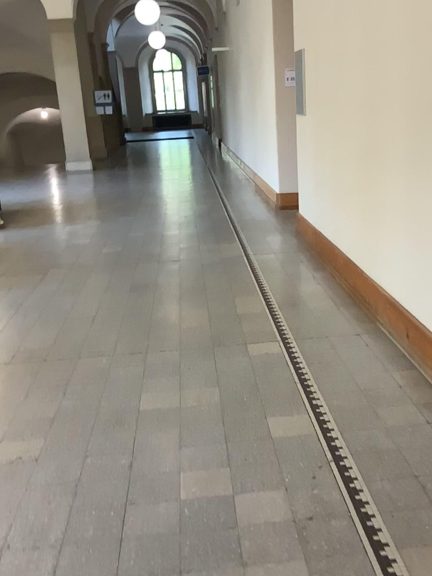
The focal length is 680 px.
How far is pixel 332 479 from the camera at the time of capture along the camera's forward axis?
8.41 ft

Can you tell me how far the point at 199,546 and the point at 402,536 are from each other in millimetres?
673

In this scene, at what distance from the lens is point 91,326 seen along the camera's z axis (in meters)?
4.52

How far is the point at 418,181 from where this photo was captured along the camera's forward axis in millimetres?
3482

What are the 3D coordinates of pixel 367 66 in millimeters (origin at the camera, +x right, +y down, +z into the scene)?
(956, -1396, 4253)

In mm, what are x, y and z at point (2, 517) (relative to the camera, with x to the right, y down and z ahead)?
(-772, 831, 2471)

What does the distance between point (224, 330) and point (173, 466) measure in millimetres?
1630

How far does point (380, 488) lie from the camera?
2482 mm

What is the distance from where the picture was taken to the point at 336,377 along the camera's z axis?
11.5ft

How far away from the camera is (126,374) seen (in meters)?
3.69

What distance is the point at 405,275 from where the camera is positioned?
12.6 ft

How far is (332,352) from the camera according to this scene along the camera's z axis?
384 cm

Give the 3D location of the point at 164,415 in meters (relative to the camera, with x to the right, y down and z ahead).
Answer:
(-0.24, 0.60, 3.18)

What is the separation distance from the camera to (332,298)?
4826mm

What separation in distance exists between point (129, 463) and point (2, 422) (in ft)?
2.59
